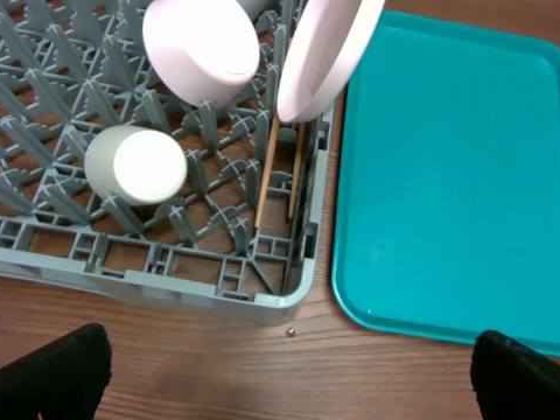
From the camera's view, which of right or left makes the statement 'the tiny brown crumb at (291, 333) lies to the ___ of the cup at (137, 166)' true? Right
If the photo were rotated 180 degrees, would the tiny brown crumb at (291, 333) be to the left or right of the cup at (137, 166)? Left
